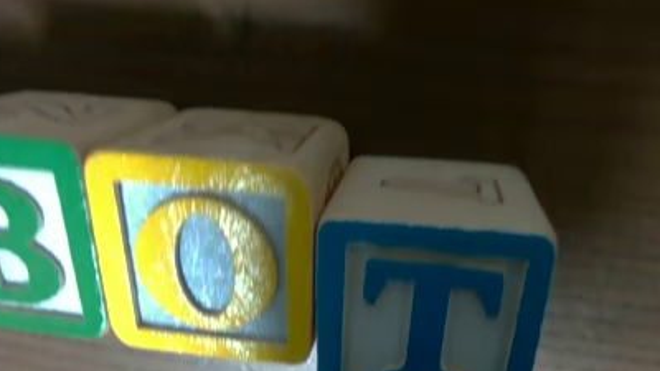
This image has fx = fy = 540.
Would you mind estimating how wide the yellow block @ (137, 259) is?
1.1 in
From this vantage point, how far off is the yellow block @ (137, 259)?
2.8 in
